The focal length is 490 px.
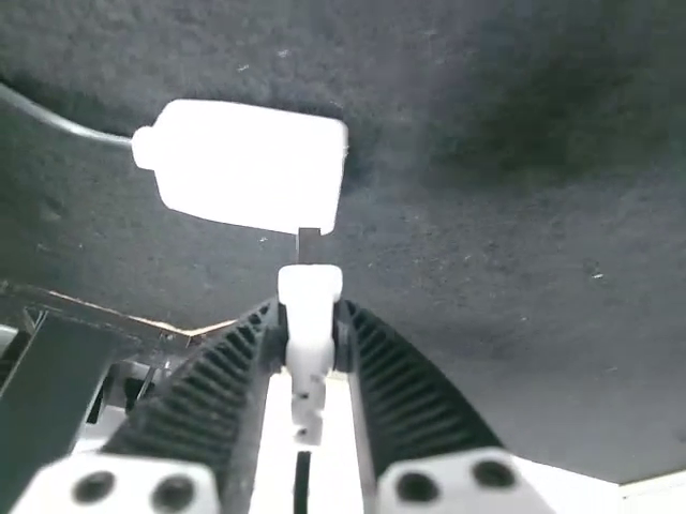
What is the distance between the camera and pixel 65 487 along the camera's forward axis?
7.2 cm

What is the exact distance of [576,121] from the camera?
0.411 ft

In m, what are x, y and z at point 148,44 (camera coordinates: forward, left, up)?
(0.122, 0.047, 0.051)

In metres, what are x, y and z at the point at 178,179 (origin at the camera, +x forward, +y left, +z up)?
(0.133, 0.043, 0.019)

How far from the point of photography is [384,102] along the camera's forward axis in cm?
12.7

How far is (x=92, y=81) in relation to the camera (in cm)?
13.2

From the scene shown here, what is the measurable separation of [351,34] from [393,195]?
5.2 cm

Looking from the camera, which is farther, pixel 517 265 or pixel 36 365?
pixel 36 365

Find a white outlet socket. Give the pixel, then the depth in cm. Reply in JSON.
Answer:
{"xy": [249, 165], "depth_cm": 12.8}

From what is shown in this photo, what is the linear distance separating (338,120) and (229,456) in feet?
0.29

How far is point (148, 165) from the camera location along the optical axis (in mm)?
137

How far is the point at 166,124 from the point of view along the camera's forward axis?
0.423 feet

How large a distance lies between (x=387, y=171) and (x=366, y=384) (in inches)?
2.71

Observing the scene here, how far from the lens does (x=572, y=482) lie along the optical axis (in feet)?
1.10

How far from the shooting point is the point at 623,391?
0.23 metres

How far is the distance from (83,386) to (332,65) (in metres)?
0.18

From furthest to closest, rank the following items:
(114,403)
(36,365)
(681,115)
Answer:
(114,403)
(36,365)
(681,115)

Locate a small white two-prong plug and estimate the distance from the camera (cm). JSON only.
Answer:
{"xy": [309, 287], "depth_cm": 12.0}

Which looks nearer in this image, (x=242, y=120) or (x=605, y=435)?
(x=242, y=120)
